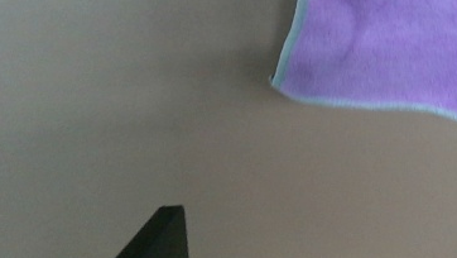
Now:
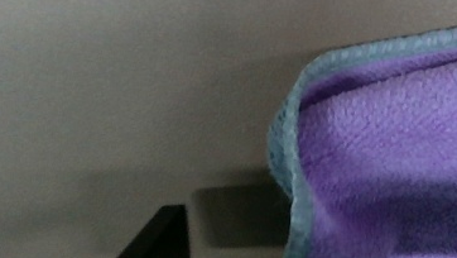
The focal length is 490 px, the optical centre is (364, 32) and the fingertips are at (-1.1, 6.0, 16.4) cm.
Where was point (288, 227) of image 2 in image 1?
[297, 2]
